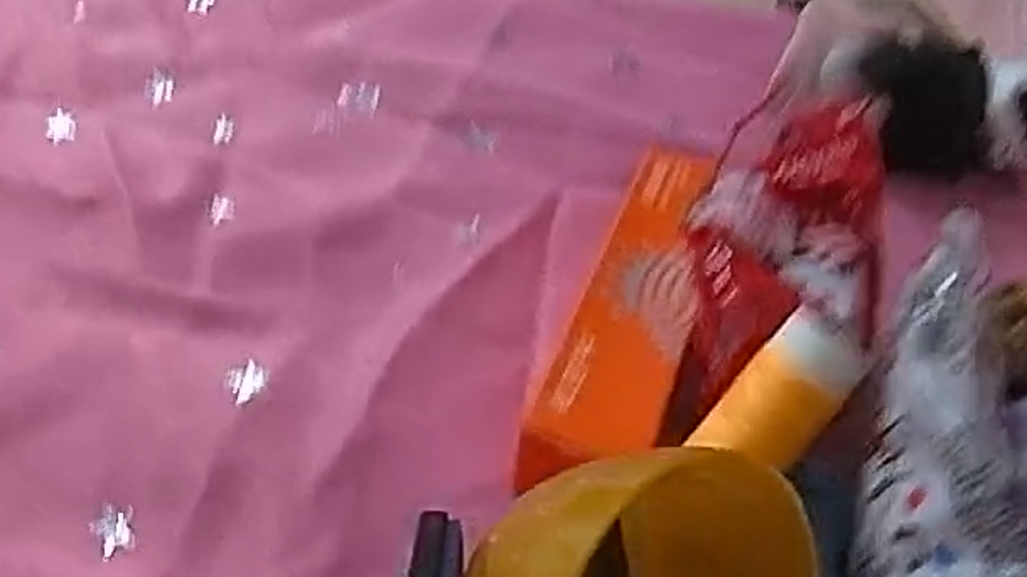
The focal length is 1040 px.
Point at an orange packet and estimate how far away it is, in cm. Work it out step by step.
Position in the image: (606, 383)
Edges: (574, 310), (684, 347)
Size in pixels = √((684 - 574)² + (347 - 310)²) = 116 px
True size ≈ 2.3 cm
Distance from the camera = focal length · true size / size in pixels = 1040 · 2.3 / 116 = 20.6 cm
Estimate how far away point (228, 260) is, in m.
0.235
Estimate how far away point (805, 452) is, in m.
0.170
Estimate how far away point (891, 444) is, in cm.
15.5
